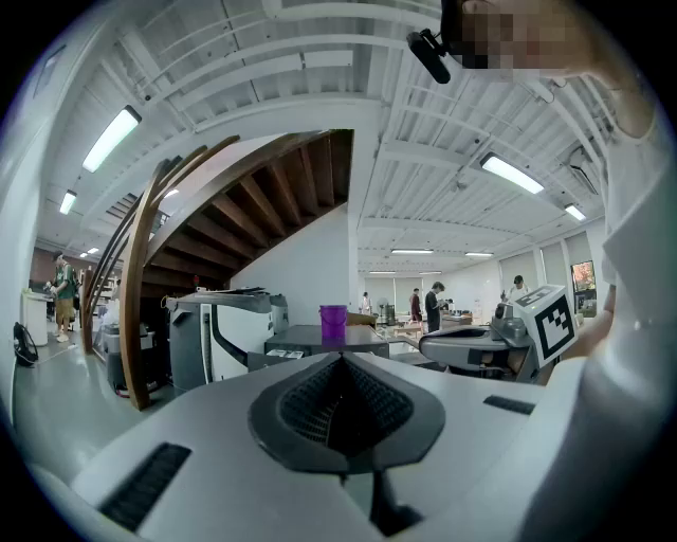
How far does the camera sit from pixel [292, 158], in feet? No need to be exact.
4 ft

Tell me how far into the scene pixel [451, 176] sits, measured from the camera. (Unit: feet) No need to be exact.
6 ft

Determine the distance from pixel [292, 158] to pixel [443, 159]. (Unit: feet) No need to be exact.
5 ft

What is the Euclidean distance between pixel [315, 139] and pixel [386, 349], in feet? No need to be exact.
5 ft

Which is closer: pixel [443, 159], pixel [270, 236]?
pixel [443, 159]

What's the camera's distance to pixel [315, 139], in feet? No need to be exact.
4 ft

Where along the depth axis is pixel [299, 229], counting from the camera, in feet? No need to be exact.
7 ft

